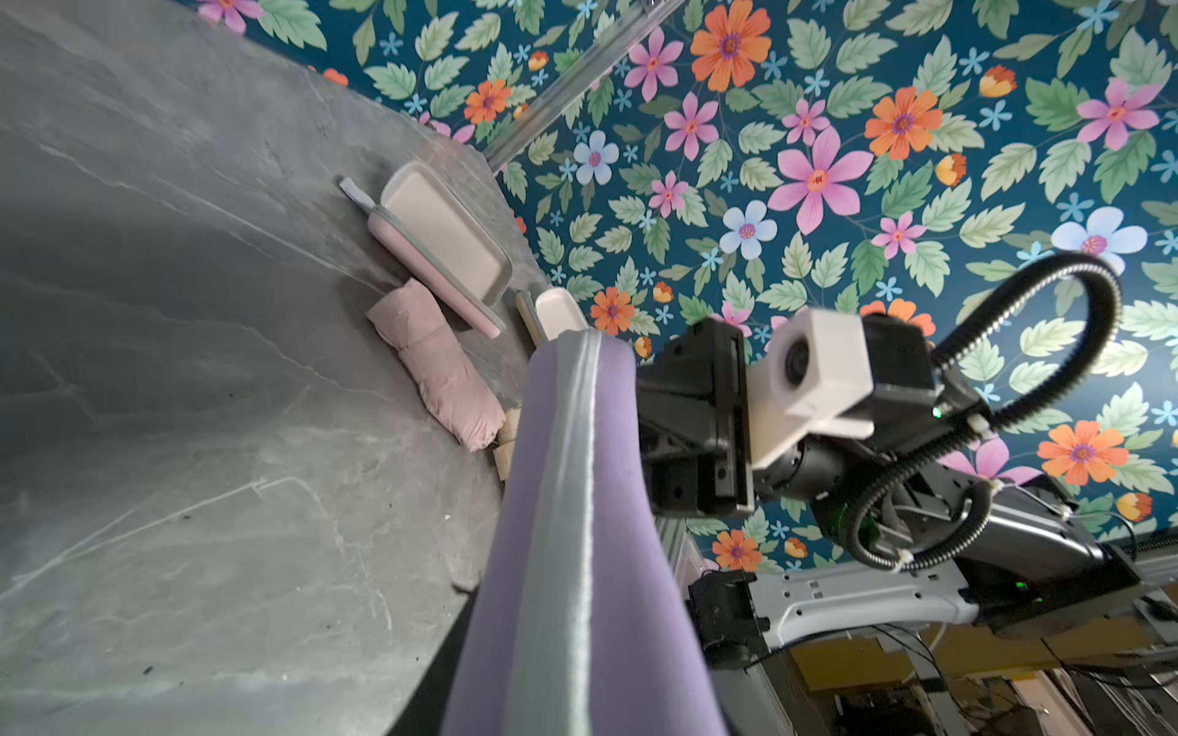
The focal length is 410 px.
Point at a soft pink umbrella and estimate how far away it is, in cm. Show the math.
Position in the image: (433, 362)
Edges: (391, 292), (489, 443)
Apparent size = √((489 - 391)² + (443 - 292)²) = 180 px
Physical size ≈ 15.6 cm
Depth = focal length · physical size / apparent size = 410 · 15.6 / 180 = 35.5 cm
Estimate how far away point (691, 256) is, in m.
0.748
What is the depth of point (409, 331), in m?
0.362
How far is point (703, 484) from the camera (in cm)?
20.1
